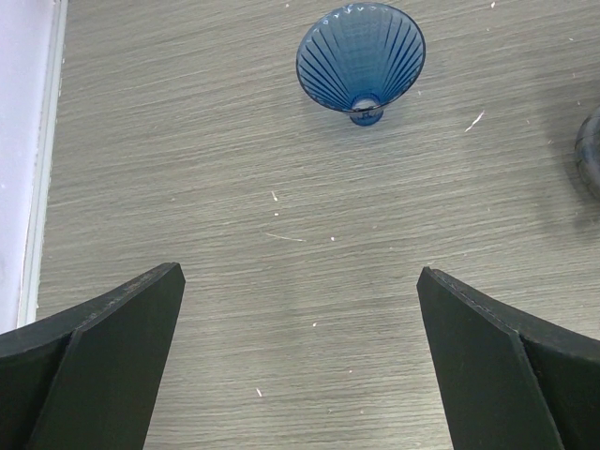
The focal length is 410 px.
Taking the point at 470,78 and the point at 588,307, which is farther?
the point at 470,78

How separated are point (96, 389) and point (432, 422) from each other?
0.886 ft

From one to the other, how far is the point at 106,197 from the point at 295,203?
0.644 feet

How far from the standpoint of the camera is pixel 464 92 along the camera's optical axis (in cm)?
35.7

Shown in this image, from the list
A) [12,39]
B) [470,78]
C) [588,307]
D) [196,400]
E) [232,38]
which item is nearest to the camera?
[588,307]

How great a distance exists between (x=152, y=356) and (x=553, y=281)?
0.296 m

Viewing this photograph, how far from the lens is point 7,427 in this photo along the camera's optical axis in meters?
0.063

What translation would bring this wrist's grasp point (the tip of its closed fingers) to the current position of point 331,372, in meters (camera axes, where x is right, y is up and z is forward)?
(0.025, -0.097, 0.167)

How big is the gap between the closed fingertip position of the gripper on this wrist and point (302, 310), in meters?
0.193

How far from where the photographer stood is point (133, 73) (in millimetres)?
445

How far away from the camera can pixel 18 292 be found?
41.7cm

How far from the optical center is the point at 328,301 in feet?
1.089

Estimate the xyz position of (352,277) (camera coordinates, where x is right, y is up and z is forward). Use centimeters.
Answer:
(4.3, -4.4, 33.3)

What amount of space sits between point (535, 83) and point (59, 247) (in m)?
0.470

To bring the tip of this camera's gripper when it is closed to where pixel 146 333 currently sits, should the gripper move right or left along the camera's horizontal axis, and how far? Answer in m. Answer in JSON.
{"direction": "left", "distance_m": 0.043}

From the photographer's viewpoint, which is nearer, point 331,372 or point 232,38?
point 331,372

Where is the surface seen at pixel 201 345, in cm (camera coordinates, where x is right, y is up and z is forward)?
(-8.4, -10.3, 34.5)

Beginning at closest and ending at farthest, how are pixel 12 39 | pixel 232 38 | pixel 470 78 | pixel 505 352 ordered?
pixel 505 352, pixel 470 78, pixel 232 38, pixel 12 39

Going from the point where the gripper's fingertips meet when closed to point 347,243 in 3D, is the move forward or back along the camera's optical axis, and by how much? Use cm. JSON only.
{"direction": "forward", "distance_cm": 19.3}

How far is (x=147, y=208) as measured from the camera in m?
0.393

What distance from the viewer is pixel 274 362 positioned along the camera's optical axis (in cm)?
32.8

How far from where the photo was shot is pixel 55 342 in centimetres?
7.7

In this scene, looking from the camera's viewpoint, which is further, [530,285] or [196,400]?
[196,400]

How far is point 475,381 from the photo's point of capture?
0.099 metres

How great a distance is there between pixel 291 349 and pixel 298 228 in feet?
0.334

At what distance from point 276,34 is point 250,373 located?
33.1cm

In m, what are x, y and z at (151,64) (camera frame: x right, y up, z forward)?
(-0.163, 0.176, 0.444)
